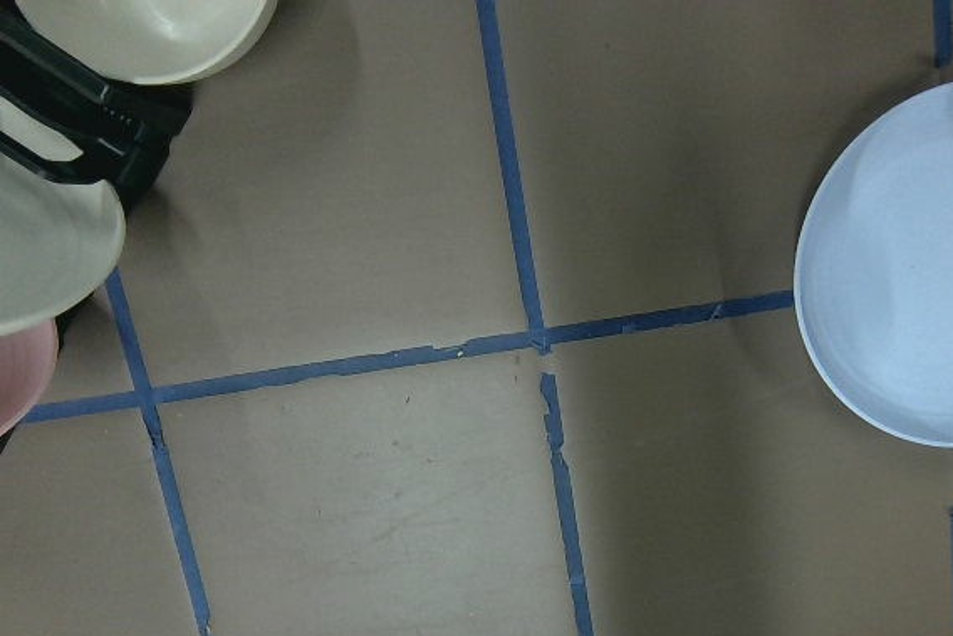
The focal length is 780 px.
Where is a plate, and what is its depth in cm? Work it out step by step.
Position in the image: (896, 260)
Edge pixels: (909, 100), (934, 445)
Size in pixels = sqrt((934 - 909)**2 + (445 - 100)**2) = 346 px
Actual size ~ 19.2 cm
Distance = focal length * actual size / size in pixels = 780 * 19.2 / 346 = 43.3 cm
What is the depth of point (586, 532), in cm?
48.9
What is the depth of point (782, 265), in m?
0.45
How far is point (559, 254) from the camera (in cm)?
45.2
